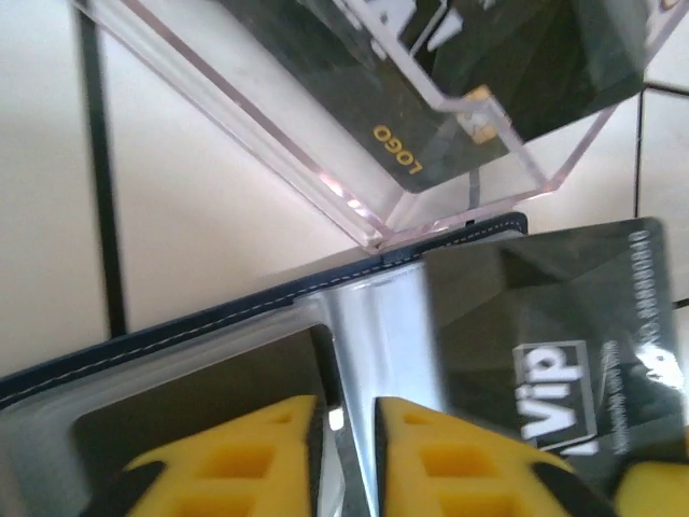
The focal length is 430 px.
(1) Which side edge of the frame is the black VIP credit card at <556, 333> closest to: left or right?
Solution: Right
(2) If this image were projected onto a see-through screen, is the black VIP credit card at <556, 333> on the right or left for viewers behind the screen?
Solution: Left
